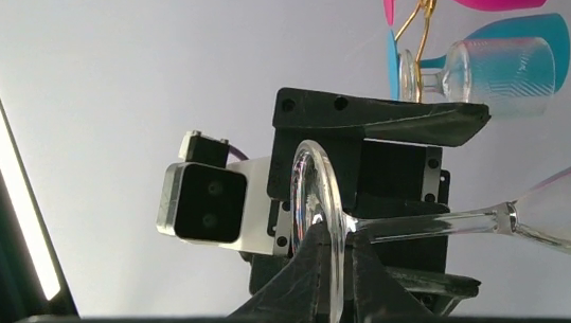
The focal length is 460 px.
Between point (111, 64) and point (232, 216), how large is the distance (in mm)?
541

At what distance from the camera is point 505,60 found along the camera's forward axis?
0.340 m

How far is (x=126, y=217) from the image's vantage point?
2.677ft

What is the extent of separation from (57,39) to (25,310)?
1.964 m

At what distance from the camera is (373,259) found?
0.336 feet

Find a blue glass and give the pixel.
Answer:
[523,29]

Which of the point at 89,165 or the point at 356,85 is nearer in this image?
the point at 356,85

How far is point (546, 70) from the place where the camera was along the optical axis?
0.339m

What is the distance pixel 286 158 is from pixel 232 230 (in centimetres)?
5.4

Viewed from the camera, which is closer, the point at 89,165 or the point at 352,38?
the point at 352,38

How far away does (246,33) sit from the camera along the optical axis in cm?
68.8

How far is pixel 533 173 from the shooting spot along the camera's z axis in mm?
695

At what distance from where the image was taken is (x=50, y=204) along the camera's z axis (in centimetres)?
82.5

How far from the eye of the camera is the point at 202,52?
27.78 inches

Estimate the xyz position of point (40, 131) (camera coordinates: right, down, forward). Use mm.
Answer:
(-381, -46, 782)

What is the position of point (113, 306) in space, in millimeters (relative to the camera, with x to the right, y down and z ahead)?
(-312, 268, 882)

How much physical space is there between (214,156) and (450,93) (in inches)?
8.11

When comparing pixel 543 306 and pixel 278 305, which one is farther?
pixel 543 306
